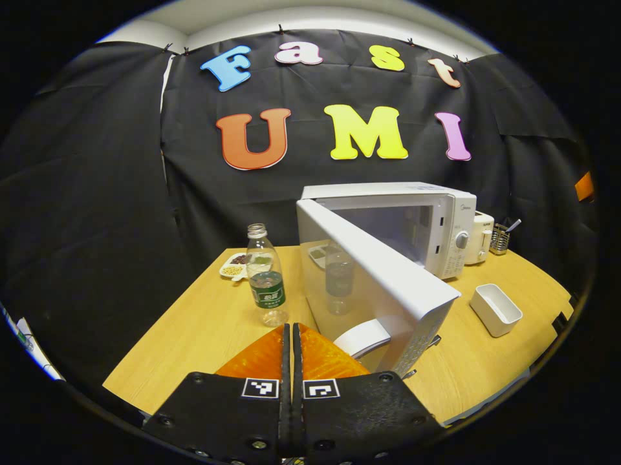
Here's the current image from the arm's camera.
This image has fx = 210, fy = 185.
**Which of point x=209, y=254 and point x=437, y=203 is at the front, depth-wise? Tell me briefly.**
Closer: point x=437, y=203

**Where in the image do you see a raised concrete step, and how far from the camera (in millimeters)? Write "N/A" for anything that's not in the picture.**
N/A

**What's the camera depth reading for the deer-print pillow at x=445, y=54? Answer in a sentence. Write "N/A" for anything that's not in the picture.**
N/A

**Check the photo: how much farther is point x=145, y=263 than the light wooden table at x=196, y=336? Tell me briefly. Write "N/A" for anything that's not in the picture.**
Something like 277 mm.

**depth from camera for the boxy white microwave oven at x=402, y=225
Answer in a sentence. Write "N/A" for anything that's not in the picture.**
Its depth is about 548 mm.

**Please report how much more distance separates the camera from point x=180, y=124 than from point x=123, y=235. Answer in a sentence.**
That's about 118 mm.

